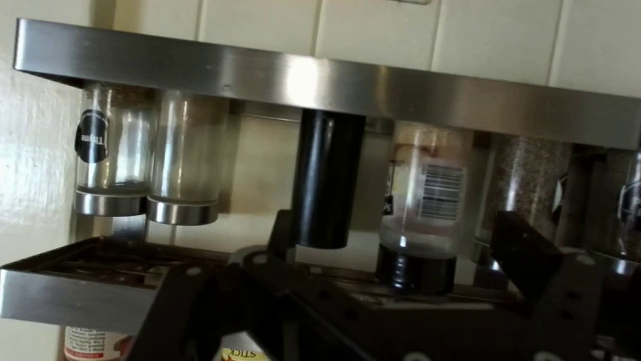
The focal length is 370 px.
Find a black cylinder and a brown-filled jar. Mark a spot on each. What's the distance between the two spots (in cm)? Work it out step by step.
Black cylinder: pixel (327, 175), depth ~ 21.8 cm
Brown-filled jar: pixel (523, 185), depth ~ 20.8 cm
Offset across the image ~ 11.1 cm
Depth offset = 21.8 - 20.8 = 1.0 cm
Total distance = sqrt(offset across the image**2 + depth offset**2) = sqrt(11.1**2 + 1.0**2) = 11.1 cm
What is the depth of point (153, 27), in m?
0.263
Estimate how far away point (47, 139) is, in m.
0.251
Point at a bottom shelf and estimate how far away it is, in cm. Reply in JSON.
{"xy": [80, 298], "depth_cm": 18.7}
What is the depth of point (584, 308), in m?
0.087
